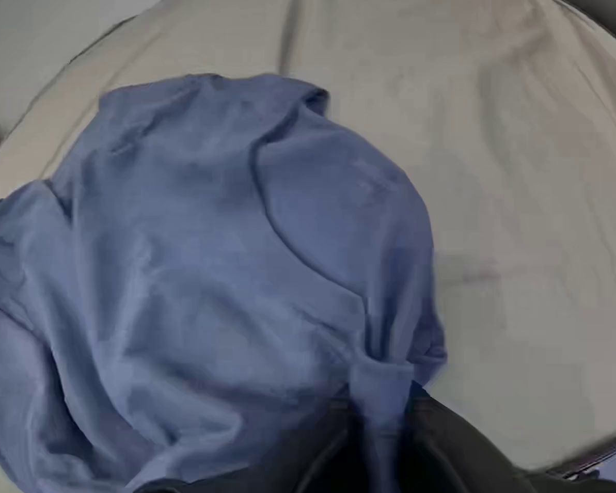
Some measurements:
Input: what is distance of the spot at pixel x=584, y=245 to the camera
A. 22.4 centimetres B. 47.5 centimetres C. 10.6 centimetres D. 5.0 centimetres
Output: C. 10.6 centimetres
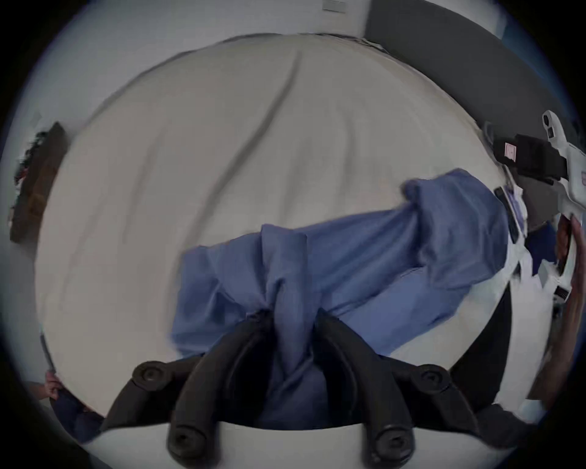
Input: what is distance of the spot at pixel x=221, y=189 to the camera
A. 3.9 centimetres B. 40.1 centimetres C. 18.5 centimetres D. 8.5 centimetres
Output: C. 18.5 centimetres
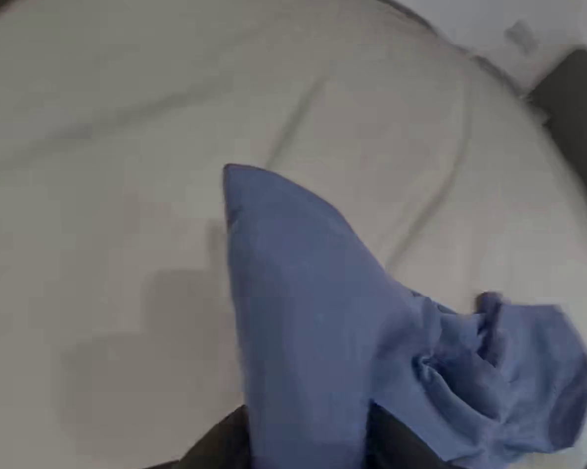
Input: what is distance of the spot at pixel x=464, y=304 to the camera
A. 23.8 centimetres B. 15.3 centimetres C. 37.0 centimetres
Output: A. 23.8 centimetres
